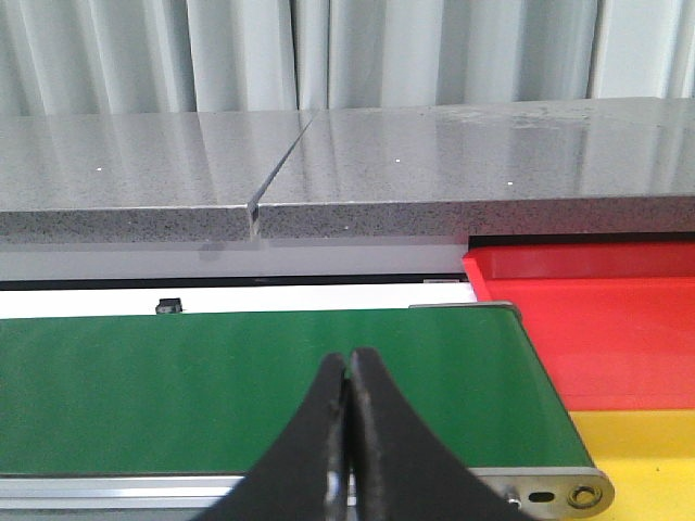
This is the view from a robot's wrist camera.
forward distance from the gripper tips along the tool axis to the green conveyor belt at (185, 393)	16.4 cm
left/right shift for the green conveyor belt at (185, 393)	9.7 cm left
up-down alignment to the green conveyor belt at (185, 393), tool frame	11.8 cm down
